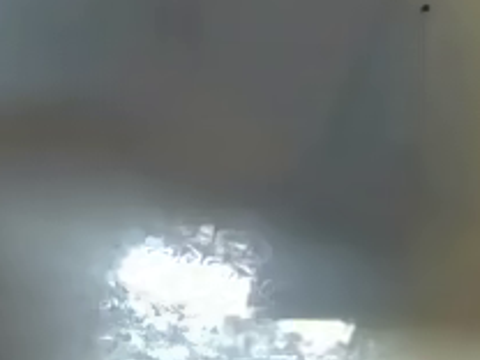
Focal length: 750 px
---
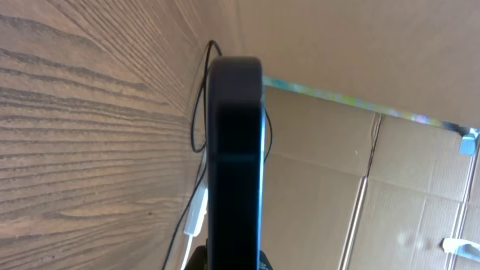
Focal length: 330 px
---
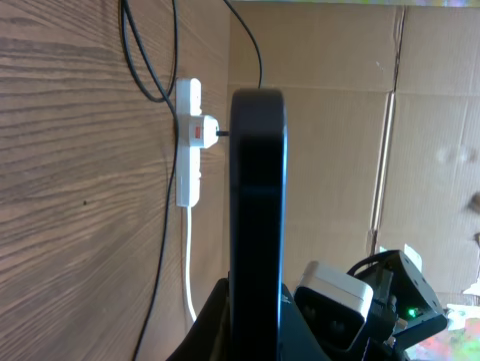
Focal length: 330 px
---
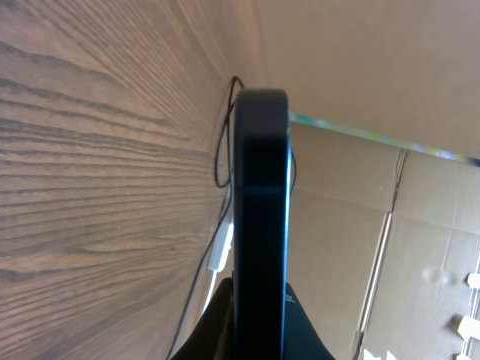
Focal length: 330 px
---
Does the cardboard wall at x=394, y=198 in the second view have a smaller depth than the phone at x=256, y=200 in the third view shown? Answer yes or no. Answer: no
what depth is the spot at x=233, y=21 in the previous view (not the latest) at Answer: 87.5 cm
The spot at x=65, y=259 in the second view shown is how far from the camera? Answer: 24.7 cm
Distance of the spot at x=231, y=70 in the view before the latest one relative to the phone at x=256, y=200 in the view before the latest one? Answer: 89.3 cm
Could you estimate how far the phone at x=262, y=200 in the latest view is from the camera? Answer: 5.9 cm
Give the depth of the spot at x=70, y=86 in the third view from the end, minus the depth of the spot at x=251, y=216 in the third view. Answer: 14.9 cm
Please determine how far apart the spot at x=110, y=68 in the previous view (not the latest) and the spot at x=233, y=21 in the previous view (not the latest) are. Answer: 64.2 cm
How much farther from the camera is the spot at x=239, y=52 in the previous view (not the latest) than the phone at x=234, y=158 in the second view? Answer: 82.7 cm
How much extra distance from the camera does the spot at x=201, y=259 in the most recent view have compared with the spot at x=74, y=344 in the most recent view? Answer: 33.4 cm
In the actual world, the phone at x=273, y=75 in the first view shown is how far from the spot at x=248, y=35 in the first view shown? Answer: 0.4 cm
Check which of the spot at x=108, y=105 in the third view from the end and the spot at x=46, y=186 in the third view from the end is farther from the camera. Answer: the spot at x=108, y=105 in the third view from the end
